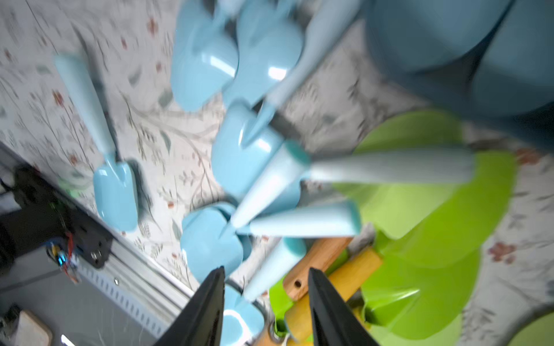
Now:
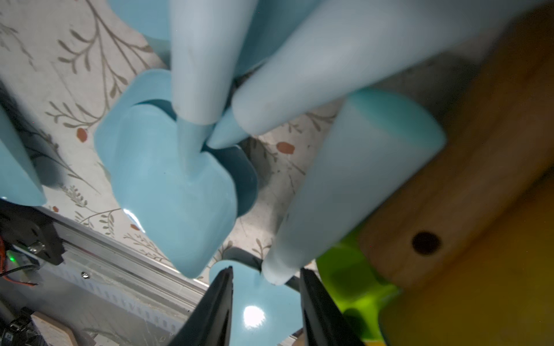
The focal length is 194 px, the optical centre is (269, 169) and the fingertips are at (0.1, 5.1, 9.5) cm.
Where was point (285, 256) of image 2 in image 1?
[256, 285]
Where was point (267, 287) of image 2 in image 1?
[243, 304]
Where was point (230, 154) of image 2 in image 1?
[243, 237]
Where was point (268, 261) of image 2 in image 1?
[247, 288]
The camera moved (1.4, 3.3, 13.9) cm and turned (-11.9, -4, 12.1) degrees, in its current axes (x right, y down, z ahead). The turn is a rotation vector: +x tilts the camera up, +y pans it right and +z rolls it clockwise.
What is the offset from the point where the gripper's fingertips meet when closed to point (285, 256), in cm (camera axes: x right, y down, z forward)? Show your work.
Same point in image 1: (256, 285)
Lens distortion: small, but non-square pixels can throw off triangulation
Estimated depth: about 9.0 cm
Right of the camera: about 0.7 cm
Down from the camera: about 3.8 cm
From the fingertips = (right, down, depth) - fingertips = (0.7, 3.8, 9.0) - (0.1, 5.1, 9.5) = (0.6, -1.3, -0.5) cm
If I closed now, would that point be between the fingertips? maybe
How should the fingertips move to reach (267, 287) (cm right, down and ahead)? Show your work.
Same point in image 1: (243, 304)
Lens distortion: small, but non-square pixels can throw off triangulation
Estimated depth: about 12.8 cm
Right of the camera: about -0.1 cm
Down from the camera: about 7.2 cm
From the fingertips = (right, down, depth) - fingertips = (-0.1, 7.2, 12.8) - (0.1, 5.1, 9.5) = (-0.2, 2.1, 3.3) cm
If I closed now, would that point be between the fingertips? no
